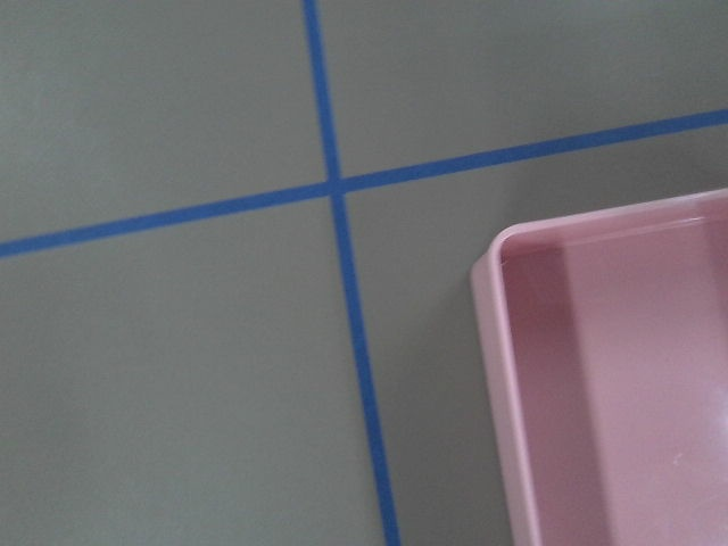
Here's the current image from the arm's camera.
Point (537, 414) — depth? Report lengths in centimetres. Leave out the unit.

34.9

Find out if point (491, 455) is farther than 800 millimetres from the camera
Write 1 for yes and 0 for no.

0

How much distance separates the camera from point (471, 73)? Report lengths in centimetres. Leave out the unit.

36.4

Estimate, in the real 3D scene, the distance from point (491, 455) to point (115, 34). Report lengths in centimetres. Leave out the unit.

38.8

